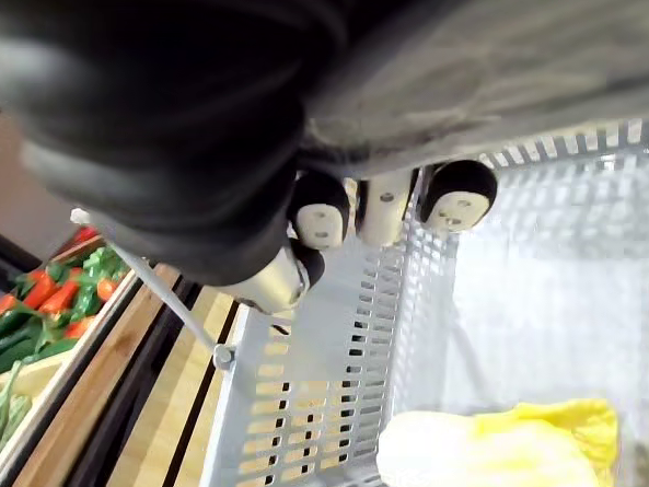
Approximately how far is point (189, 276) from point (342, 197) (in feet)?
0.15

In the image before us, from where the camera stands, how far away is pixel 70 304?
599 mm

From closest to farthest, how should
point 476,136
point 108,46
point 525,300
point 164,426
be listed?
point 108,46
point 476,136
point 525,300
point 164,426

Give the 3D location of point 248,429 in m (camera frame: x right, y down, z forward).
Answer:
(-0.048, 0.119, 0.209)

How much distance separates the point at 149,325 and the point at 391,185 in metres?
0.56

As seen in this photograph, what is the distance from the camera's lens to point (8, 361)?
56.2 centimetres

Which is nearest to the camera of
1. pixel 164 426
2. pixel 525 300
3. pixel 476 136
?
pixel 476 136

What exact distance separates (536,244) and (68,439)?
55.4 cm

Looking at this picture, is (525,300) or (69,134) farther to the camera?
(525,300)

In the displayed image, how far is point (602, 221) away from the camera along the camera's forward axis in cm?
26.1

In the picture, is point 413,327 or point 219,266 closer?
point 219,266

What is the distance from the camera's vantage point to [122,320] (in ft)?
1.65

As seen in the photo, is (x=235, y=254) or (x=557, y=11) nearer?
(x=557, y=11)

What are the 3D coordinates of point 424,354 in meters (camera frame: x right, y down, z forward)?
(0.093, 0.103, 0.307)

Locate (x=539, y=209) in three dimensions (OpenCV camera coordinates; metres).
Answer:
(0.185, -0.029, 0.291)

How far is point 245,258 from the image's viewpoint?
0.07 metres

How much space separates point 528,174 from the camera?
306 mm

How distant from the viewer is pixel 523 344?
0.27 m

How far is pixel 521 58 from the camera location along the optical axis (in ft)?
0.18

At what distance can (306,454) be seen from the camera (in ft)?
0.77

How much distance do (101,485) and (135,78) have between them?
0.55 meters

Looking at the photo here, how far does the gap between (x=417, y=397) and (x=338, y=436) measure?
0.08 m

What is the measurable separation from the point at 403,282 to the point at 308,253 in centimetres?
24.7
